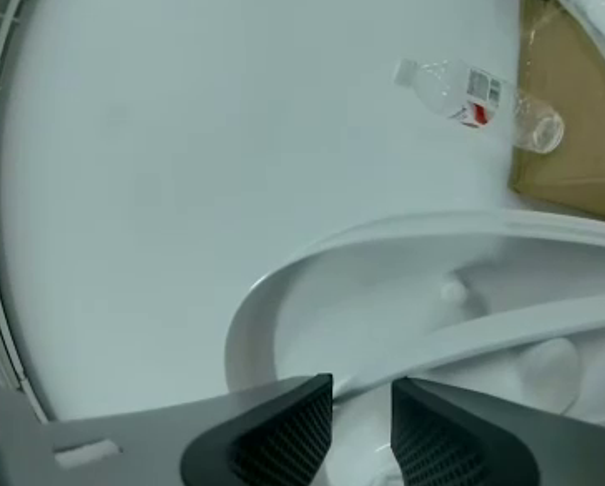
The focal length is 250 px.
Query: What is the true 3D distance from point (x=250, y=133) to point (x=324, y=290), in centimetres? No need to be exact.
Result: 33 cm
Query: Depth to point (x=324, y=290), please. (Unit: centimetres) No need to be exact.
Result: 17 cm
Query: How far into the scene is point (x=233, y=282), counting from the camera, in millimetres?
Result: 462 mm
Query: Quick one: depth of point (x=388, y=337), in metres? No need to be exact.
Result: 0.16 m
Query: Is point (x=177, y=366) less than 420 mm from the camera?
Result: no
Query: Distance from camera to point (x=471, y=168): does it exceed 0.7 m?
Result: no
